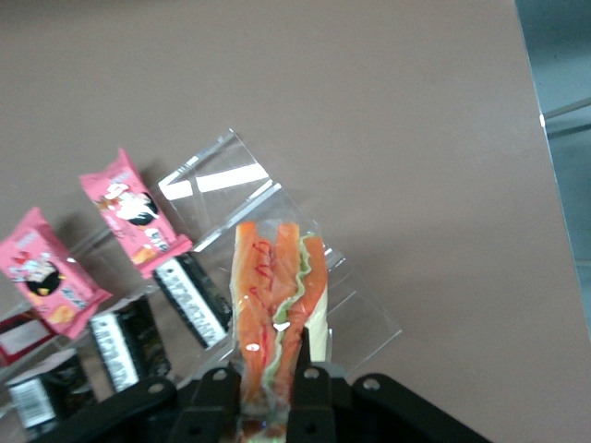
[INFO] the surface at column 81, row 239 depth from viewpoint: 40.1 cm
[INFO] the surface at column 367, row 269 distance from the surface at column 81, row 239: 33.2 cm
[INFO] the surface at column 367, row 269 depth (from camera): 42.5 cm
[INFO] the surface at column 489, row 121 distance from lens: 43.8 cm
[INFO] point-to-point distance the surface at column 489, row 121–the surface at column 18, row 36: 56.1 cm
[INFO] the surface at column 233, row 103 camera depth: 41.6 cm
